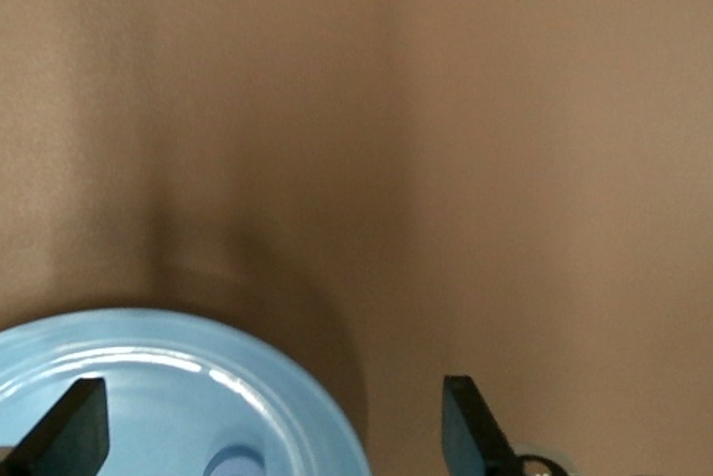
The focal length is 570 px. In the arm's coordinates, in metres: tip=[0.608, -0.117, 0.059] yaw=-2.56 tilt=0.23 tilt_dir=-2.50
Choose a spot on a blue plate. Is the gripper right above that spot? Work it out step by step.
Blue plate: pixel (226, 431)
Spot straight below the gripper: (259, 339)
Gap right in the picture ≈ -0.011 m
Gap up in the picture ≈ -0.044 m
Picture right, in the arm's axes = (cos(yaw), sin(yaw)) = (cos(-2.56), sin(-2.56)) = (-0.836, -0.549)
Picture up, in the arm's axes = (-sin(yaw), cos(yaw)) = (0.549, -0.836)
Move = gap right * picture right + gap up * picture up = -0.011 * (-0.836, -0.549) + (-0.044) * (0.549, -0.836) = (-0.015, 0.043) m
Goal = tip + move = (0.608, -0.117) + (-0.015, 0.043) = (0.593, -0.074) m
Length of the move = sqrt((-0.015)^2 + 0.043^2) = 0.046 m
Lined up (within 0.02 m)? 0.046 >= 0.02, so no
